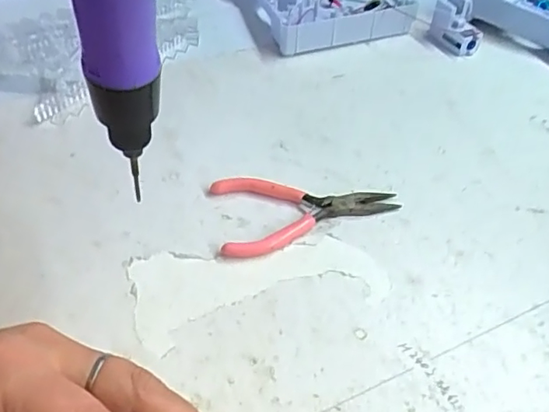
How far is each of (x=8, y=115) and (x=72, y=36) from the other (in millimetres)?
84

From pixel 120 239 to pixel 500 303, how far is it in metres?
0.23

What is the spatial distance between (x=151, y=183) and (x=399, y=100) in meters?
0.22

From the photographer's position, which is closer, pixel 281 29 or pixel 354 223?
pixel 354 223

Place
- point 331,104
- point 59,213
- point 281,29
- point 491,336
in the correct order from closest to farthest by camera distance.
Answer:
1. point 491,336
2. point 59,213
3. point 331,104
4. point 281,29

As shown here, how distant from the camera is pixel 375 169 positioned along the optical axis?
39.4cm

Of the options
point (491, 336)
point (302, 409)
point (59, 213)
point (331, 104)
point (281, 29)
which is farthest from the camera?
point (281, 29)

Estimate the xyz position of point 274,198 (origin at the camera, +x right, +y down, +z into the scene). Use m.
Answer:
(0.000, -0.005, 0.367)

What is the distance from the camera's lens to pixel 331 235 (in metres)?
0.35

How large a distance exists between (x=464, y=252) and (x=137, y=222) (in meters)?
0.20

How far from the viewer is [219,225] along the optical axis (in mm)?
350

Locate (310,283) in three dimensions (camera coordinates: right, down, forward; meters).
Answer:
(0.021, 0.045, 0.326)

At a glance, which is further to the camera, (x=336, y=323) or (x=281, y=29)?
(x=281, y=29)

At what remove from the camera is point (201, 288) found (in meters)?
0.32

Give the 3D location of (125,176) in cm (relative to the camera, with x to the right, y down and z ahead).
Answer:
(-10.0, -2.0, 37.4)

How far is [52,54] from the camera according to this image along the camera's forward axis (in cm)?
46.2

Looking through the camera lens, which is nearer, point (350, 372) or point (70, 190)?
point (350, 372)

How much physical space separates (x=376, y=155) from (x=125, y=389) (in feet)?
0.83

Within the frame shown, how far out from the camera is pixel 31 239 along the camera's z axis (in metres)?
0.34

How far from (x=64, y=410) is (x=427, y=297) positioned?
0.21 metres

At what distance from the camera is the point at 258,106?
44.0cm

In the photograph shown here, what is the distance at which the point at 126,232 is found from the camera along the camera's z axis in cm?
34.3

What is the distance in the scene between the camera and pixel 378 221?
0.36m
